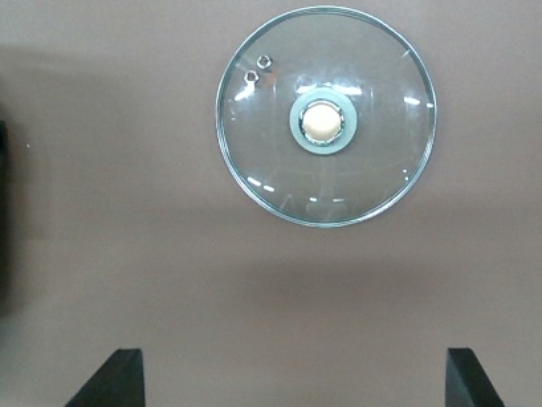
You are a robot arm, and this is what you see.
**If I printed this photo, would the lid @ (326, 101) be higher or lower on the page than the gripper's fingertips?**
Higher.

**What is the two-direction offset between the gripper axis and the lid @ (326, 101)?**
0.7 cm right / 9.6 cm up.

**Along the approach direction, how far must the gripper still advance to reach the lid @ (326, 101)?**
36.0 cm.

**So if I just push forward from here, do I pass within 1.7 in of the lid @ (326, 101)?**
No.

